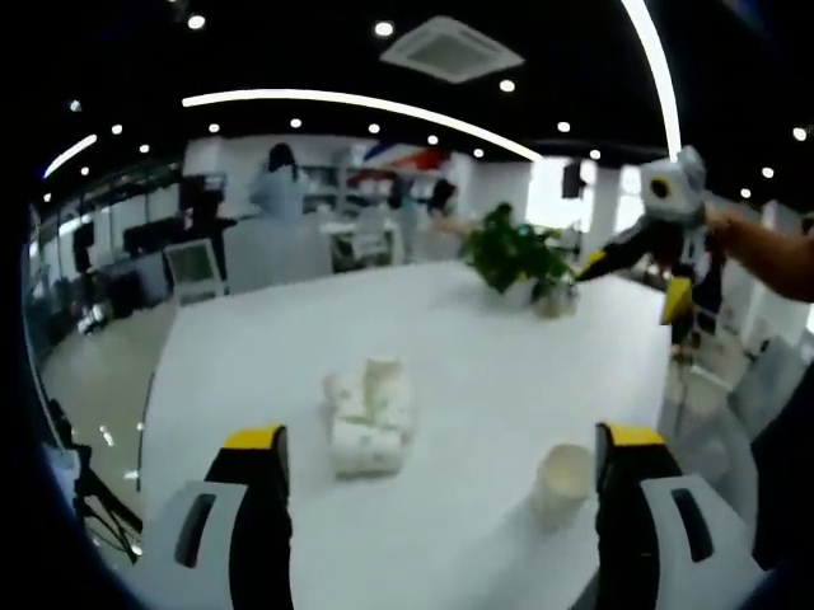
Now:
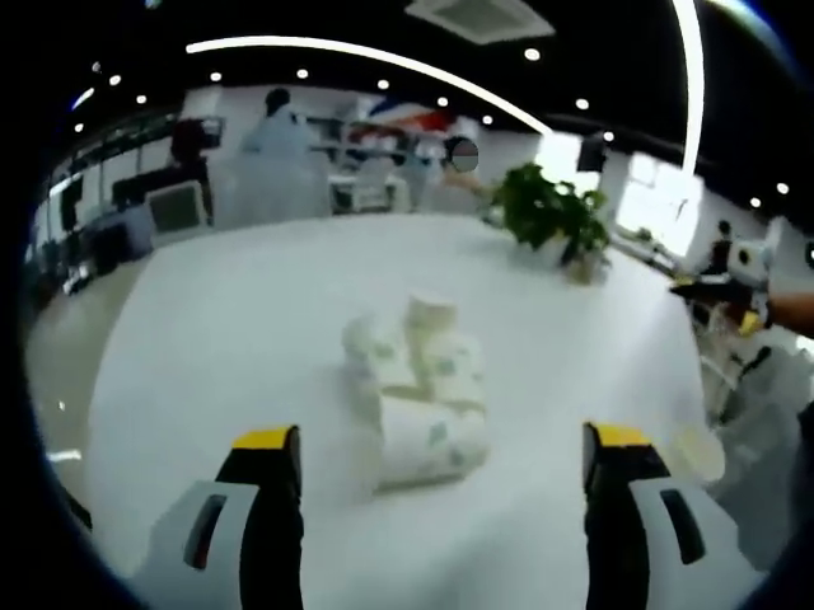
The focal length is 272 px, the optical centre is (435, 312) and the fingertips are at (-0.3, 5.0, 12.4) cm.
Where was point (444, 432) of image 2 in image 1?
[369, 441]
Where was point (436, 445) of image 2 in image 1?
[363, 448]
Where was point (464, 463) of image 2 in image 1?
[383, 462]
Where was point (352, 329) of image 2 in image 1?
[327, 381]
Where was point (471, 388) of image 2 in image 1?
[396, 416]
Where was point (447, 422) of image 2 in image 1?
[372, 436]
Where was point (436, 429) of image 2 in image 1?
[364, 439]
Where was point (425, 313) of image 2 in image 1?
[377, 368]
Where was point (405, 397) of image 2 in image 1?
[356, 422]
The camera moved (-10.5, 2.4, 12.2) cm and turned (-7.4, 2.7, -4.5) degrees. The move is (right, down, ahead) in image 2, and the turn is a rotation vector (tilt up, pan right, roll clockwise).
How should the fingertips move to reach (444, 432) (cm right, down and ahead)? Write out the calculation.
Same point in image 1: (369, 441)
Lens distortion: too large to triangulate
Depth by eye ≈ 17.7 cm
Right of the camera ≈ 0.6 cm
Down from the camera ≈ 8.5 cm
From the fingertips = (right, down, depth) - fingertips = (0.6, 8.5, 17.7) - (-0.3, 5.0, 12.4) = (0.9, 3.5, 5.3) cm
Between the fingers? no
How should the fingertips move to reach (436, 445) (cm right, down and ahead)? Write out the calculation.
Same point in image 1: (363, 448)
Lens distortion: too large to triangulate
Depth by eye ≈ 17.0 cm
Right of the camera ≈ 0.1 cm
Down from the camera ≈ 9.1 cm
From the fingertips = (right, down, depth) - fingertips = (0.1, 9.1, 17.0) - (-0.3, 5.0, 12.4) = (0.4, 4.1, 4.6) cm
Between the fingers? no
